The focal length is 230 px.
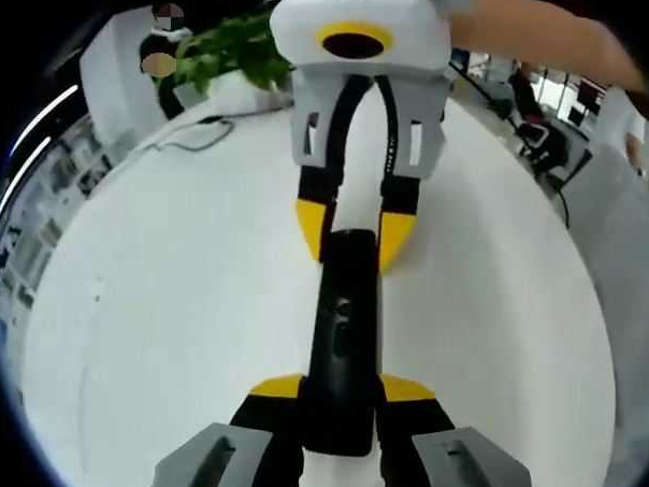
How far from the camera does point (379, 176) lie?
24.7cm

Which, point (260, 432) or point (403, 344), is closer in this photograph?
point (260, 432)

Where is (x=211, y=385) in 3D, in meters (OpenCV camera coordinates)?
(-0.079, 0.093, 0.118)

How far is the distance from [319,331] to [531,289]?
186 mm

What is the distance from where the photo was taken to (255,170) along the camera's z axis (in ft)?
0.928

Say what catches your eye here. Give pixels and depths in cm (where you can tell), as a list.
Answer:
- round white table (149, 308): 16.0 cm
- long black remote control (341, 340): 11.1 cm
- potted green plant (231, 48)

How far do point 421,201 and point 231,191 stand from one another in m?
0.216

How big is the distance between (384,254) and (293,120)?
0.098 metres

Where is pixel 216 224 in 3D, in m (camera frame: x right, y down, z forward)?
(-0.113, -0.022, 0.220)

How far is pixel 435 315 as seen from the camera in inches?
5.44

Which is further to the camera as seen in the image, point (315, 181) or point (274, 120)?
point (274, 120)

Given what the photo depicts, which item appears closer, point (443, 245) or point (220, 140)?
point (443, 245)

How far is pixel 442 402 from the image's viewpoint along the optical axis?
0.099 metres

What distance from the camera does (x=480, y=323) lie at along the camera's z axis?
12.8 centimetres

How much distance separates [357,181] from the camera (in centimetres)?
24.4

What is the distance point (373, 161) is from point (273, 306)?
0.693 ft

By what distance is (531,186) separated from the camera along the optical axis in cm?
23.3

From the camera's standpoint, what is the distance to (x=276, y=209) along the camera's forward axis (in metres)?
0.224
